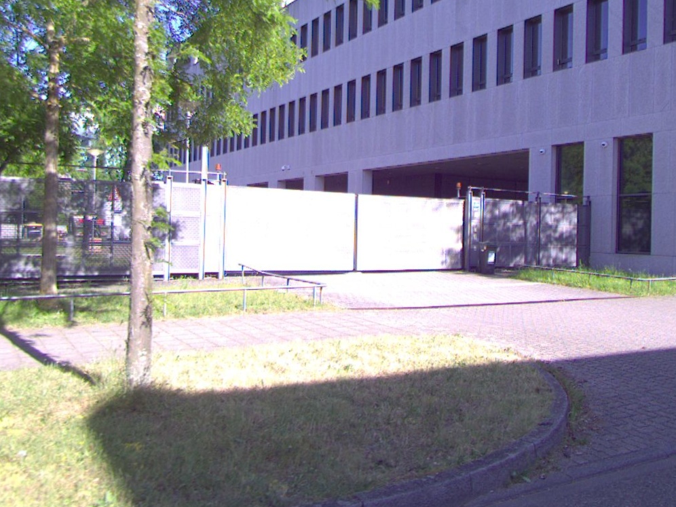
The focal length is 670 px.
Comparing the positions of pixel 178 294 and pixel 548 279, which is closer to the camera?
pixel 178 294

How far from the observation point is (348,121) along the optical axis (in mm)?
37225

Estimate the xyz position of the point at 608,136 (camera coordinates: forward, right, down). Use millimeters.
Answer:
(22562, 9232, -3833)

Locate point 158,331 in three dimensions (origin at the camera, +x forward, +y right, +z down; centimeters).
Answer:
(817, -217, 90)

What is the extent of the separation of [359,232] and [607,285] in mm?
6628

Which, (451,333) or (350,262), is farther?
(350,262)

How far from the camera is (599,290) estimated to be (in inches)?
580

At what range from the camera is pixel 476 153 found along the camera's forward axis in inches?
1186

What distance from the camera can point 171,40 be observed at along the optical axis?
193 inches

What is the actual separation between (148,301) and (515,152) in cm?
2624

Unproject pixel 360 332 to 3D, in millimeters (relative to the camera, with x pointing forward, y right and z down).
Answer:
(8304, 274, 928)

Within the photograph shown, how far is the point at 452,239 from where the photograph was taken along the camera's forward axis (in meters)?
20.4

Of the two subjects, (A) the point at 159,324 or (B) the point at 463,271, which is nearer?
(A) the point at 159,324

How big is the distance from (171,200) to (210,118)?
14.8ft

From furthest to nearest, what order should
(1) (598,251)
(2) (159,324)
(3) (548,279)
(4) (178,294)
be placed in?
(1) (598,251), (3) (548,279), (4) (178,294), (2) (159,324)

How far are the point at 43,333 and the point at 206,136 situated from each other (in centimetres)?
534

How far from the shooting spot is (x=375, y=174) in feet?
137

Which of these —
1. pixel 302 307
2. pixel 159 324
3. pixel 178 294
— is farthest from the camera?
pixel 178 294

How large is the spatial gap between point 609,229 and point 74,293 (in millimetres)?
18118

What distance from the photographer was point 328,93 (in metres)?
39.2

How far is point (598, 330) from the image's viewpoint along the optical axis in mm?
9289

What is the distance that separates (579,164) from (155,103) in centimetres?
2111

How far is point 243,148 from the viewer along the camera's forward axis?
5019cm
